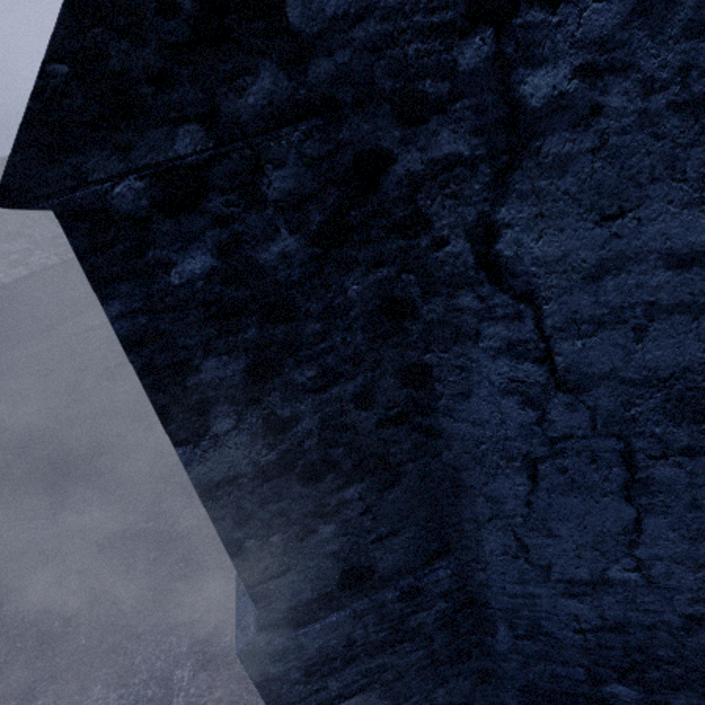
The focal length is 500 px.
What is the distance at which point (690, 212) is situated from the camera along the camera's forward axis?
5.82 ft

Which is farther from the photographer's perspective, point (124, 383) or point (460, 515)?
point (124, 383)

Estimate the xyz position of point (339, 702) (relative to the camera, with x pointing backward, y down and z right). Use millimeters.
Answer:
(-3073, 2250, -78)

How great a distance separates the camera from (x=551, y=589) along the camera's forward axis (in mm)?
2769

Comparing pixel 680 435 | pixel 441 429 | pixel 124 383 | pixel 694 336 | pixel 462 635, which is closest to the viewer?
pixel 694 336

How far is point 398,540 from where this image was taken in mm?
2828

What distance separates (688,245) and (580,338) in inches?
19.3

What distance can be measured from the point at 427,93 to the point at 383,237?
0.57m

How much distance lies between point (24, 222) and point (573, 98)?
3292cm

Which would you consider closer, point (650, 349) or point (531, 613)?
point (650, 349)

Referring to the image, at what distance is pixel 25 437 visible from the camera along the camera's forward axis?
13.1 meters

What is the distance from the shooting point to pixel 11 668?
598 centimetres

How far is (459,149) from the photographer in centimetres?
196

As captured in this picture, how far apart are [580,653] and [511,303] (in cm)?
226

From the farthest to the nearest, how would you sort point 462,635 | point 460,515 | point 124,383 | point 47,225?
1. point 47,225
2. point 124,383
3. point 462,635
4. point 460,515

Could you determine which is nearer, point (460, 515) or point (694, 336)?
point (694, 336)

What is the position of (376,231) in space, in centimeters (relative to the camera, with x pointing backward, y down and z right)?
(-222, -51, 10)

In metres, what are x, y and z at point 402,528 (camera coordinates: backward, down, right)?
(-2.81, 1.01, 0.29)

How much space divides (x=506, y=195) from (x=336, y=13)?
2.97 ft

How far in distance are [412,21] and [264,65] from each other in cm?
55

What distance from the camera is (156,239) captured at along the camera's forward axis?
202 centimetres

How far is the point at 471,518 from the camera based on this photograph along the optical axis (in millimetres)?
2753

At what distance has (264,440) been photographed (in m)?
2.39
